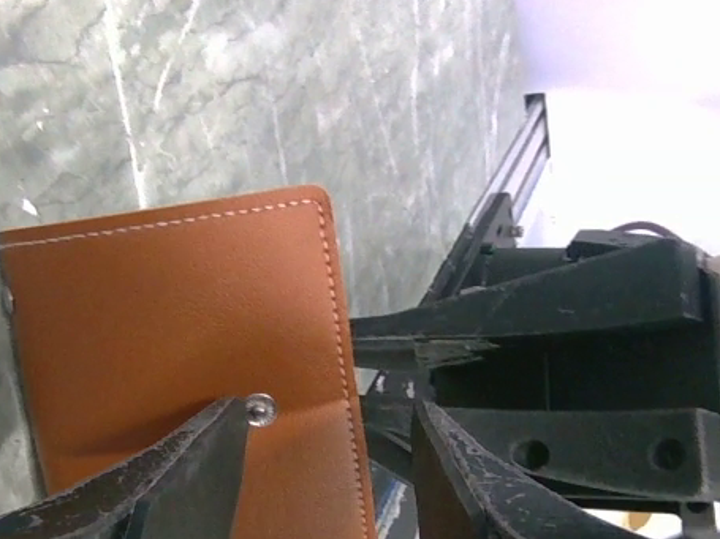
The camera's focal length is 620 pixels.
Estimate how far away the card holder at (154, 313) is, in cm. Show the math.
Physical size ≈ 7.9 cm
Opposite edges: (32, 427), (353, 378)
Size in pixels = √((353 - 32)² + (427 - 378)²) = 325 px
Depth = focal length × physical size / size in pixels = 620 × 7.9 / 325 = 15.1 cm
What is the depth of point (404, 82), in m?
0.342
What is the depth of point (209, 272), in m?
0.142
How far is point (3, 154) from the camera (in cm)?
14.6
